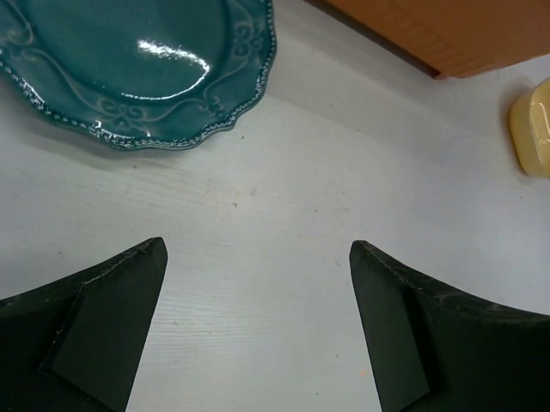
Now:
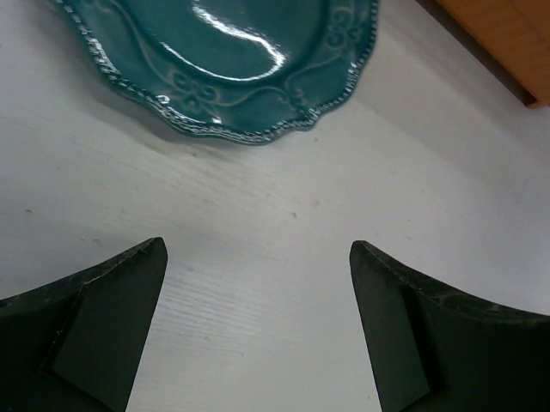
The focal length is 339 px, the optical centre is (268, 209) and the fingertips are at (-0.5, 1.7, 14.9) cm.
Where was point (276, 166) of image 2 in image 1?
[209, 165]
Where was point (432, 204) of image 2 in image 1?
[362, 177]
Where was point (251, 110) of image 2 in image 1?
[176, 120]
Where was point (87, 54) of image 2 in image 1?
[23, 97]
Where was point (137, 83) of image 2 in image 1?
[70, 114]
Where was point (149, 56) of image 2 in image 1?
[77, 90]
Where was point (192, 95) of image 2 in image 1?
[121, 117]
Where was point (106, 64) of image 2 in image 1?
[41, 103]
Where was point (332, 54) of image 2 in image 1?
[240, 63]
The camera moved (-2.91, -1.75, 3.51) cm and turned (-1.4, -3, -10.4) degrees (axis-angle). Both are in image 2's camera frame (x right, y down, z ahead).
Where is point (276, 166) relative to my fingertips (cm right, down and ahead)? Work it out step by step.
Same point in image 1: (209, 165)
Lens distortion: small
With the camera's turn undone = (209, 165) rotated by (1.4, 3, 10.4) degrees = (236, 149)
Shift in x = 236 − 276 = -40 px
Pixels from centre = 236 − 268 = -32 px
Depth = (focal length × move right − pixels from centre × move ahead) ÷ shift = (339 × (-2.91) − (-32) × 3.51) ÷ (-40) = (-986.49 − (-112.32)) ÷ (-40) = -874.17 ÷ (-40) = 21.9 cm
Right of the camera = (x − centre x) × depth ÷ focal length = (276 − 268) × 21.9 ÷ 339 = 0.5 cm
Down from the camera = (y − centre y) × depth ÷ focal length = (166 − 209) × 21.9 ÷ 339 = -2.8 cm
Offset = (right, down, depth) − fingertips = (0.5, -2.8, 21.9) − (-0.5, 1.7, 14.9) = (1.0, -4.5, 7.0) cm
Between the fingers? no
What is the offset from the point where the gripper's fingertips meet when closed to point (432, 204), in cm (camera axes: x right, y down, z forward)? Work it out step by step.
Same point in image 1: (362, 177)
Lens distortion: small
With the camera's turn undone = (362, 177) rotated by (1.4, 3, 10.4) degrees = (387, 188)
Shift in x = 387 − 432 = -45 px
Pixels from centre = 387 − 268 = 119 px
Depth = (focal length × move right − pixels from centre × move ahead) ÷ shift = (339 × (-2.91) − 119 × 3.51) ÷ (-45) = (-986.49 − 417.69) ÷ (-45) = -1404.18 ÷ (-45) = 31.2 cm
Right of the camera ≈ 15.2 cm
Down from the camera ≈ -0.4 cm
Offset = (right, down, depth) − fingertips = (15.2, -0.4, 31.2) − (-0.5, 1.7, 14.9) = (15.7, -2.1, 16.3) cm
Between the fingers? no
